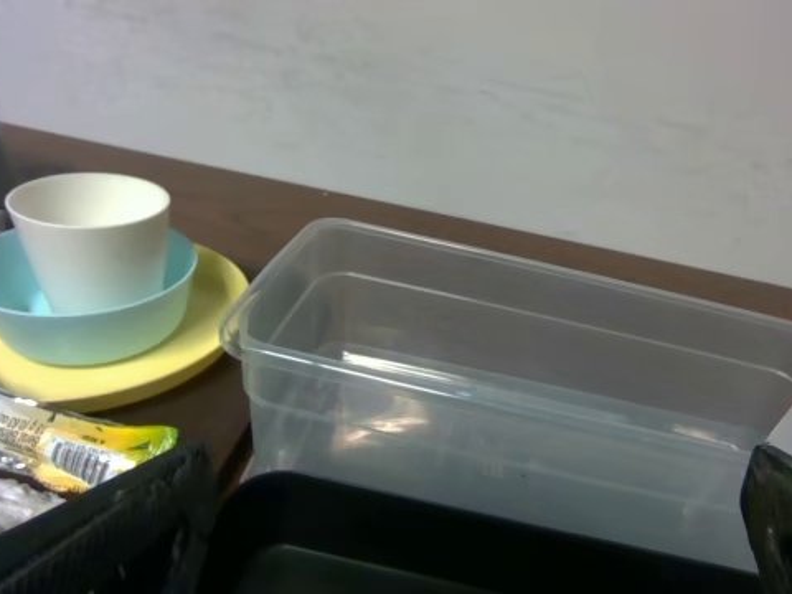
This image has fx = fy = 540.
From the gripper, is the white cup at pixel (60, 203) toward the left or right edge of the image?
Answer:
Left.
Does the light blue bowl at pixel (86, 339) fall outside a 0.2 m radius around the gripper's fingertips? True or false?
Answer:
True.
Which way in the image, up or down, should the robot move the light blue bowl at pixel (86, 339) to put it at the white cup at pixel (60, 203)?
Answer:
Up.
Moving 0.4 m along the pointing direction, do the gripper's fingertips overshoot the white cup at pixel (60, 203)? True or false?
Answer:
True.
